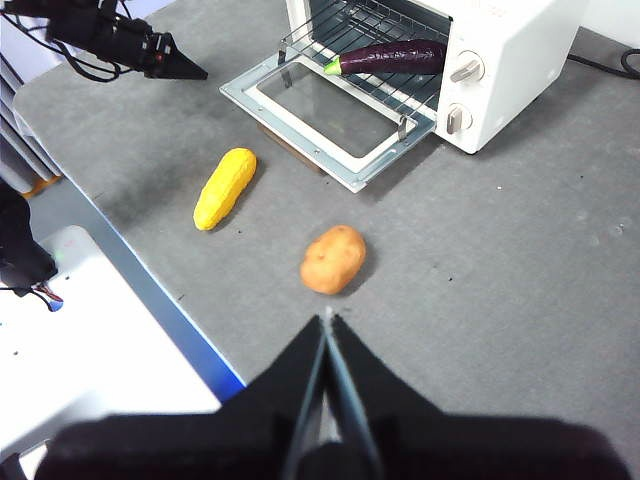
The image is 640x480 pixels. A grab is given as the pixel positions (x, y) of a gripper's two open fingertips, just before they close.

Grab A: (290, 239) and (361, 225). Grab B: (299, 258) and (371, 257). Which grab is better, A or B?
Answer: B

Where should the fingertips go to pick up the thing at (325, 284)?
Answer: [[296, 269], [370, 254]]

